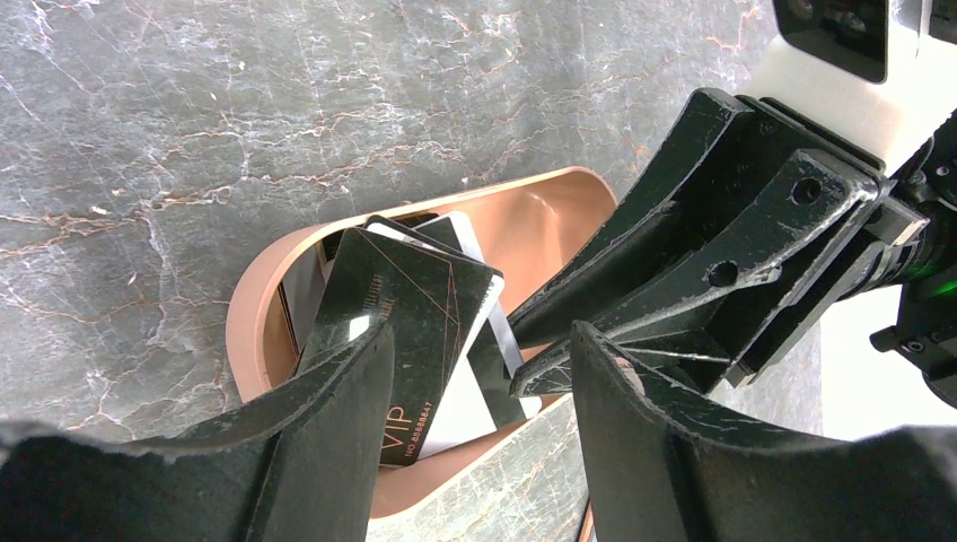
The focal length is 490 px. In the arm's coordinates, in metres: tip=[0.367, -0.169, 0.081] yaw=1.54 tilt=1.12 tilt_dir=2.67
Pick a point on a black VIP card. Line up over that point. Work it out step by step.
Black VIP card: at (413, 287)
Spot straight below the gripper: (448, 331)
Gap right in the picture ~ -0.010 m
Gap up in the picture ~ 0.015 m
Picture right, in the arm's axes = (cos(yaw), sin(yaw)) = (cos(1.54), sin(1.54)) = (0.031, 1.000)
Picture up, in the arm's axes = (-sin(yaw), cos(yaw)) = (-1.000, 0.031)
Move = gap right * picture right + gap up * picture up = -0.010 * (0.031, 1.000) + 0.015 * (-1.000, 0.031) = (-0.015, -0.010) m
Target = tip + move = (0.367, -0.169) + (-0.015, -0.010) = (0.352, -0.179) m
Length of the move = sqrt((-0.015)**2 + (-0.010)**2) = 0.018 m
Lined up before the move (within 0.02 m)? 0.018 < 0.02, so yes
